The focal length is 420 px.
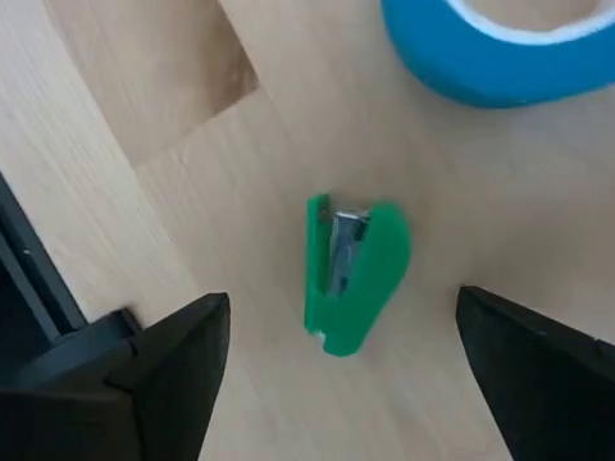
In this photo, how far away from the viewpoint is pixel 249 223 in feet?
0.39

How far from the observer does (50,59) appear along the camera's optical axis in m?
0.12

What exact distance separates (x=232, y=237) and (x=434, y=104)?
0.215 feet

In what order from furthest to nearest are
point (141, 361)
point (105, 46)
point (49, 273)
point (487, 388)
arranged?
point (49, 273)
point (105, 46)
point (487, 388)
point (141, 361)

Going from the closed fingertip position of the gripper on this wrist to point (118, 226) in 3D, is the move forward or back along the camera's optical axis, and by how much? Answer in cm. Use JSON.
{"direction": "forward", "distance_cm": 2.0}

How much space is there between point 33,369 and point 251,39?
0.13 m

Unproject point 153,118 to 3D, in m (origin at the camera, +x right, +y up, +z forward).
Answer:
(-0.044, 0.032, 0.118)

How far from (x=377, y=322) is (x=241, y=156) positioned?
0.06 meters

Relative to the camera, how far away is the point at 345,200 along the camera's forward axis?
0.364 ft

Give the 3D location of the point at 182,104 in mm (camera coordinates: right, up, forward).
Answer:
(-35, 35, 115)

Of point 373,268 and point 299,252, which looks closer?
point 373,268

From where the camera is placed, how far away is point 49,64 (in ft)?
0.40

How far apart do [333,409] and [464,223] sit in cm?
6.9

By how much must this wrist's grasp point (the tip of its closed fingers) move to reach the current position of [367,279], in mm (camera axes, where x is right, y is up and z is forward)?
(5, 8, -12)

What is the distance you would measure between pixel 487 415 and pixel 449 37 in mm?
100

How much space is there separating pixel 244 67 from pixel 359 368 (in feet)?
0.30

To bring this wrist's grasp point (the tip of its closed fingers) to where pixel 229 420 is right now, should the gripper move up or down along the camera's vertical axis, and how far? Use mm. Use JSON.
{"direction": "down", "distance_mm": 45}

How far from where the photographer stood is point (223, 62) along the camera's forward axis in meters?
0.11

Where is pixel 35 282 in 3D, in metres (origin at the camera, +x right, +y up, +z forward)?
(-0.095, -0.018, 0.142)

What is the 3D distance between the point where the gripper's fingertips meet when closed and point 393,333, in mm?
20

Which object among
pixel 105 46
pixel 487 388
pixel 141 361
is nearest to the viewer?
pixel 141 361

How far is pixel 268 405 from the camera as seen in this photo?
0.434 feet

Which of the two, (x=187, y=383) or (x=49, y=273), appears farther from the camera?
(x=49, y=273)

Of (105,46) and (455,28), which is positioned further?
(105,46)

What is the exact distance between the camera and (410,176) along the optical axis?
106mm

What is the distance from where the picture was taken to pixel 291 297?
0.398 ft

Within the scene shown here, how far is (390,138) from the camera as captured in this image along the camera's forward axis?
0.10 meters
